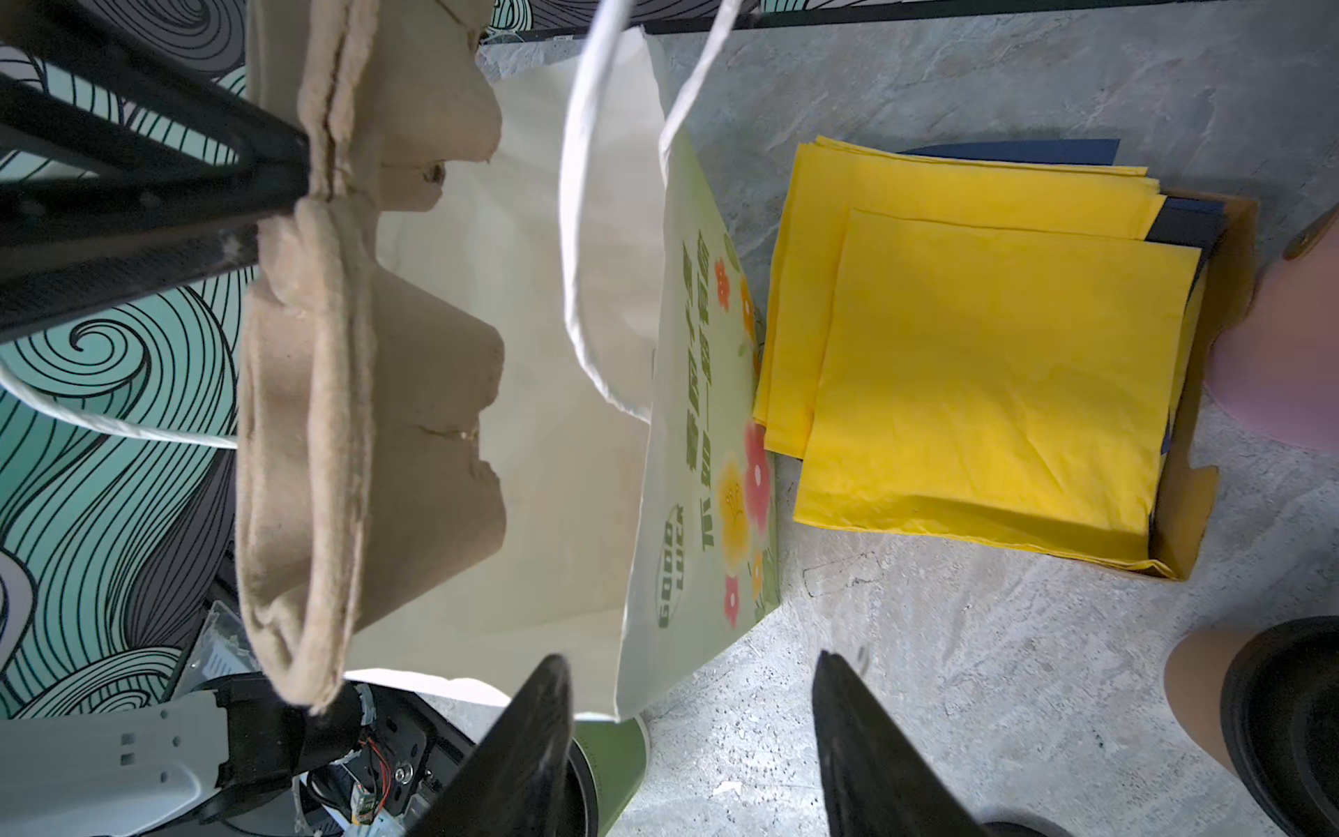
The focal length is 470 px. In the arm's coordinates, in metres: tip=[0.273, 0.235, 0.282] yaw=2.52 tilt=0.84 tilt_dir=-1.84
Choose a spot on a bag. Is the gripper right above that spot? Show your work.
Bag: at (662, 513)
Spot straight below the gripper: (820, 600)
Gap right in the picture ≈ -0.020 m
Gap up in the picture ≈ 0.035 m
Picture right, in the arm's axes = (cos(yaw), sin(yaw)) = (cos(2.52), sin(2.52)) = (-0.813, 0.582)
Picture up, in the arm's axes = (-sin(yaw), cos(yaw)) = (-0.582, -0.813)
Move = gap right * picture right + gap up * picture up = -0.020 * (-0.813, 0.582) + 0.035 * (-0.582, -0.813) = (-0.004, -0.040) m
Target = tip + move = (0.273, 0.235) + (-0.004, -0.040) = (0.269, 0.195) m
Distance to move = sqrt((-0.004)^2 + (-0.040)^2) = 0.040 m
Lined up (within 0.02 m)? 0.040 >= 0.02, so no
